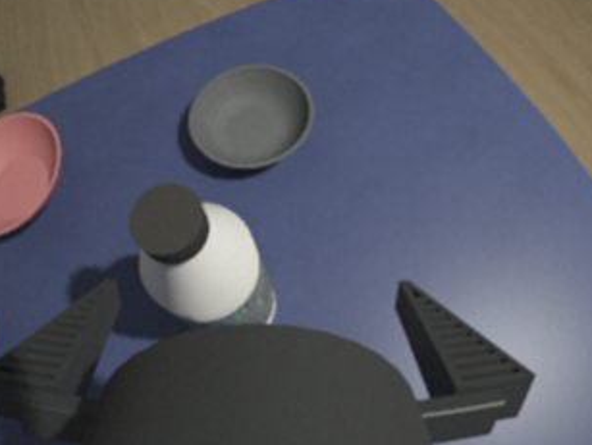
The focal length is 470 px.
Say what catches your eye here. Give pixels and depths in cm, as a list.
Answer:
- bottle (207,272): 19.3 cm
- bowl (251,116): 37.4 cm

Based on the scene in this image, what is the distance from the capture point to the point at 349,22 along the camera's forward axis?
0.416 meters

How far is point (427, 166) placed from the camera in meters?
0.353

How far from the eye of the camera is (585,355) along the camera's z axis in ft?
0.949

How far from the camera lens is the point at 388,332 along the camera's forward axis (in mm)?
308

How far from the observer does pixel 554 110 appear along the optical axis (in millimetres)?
1348

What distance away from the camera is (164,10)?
1609mm
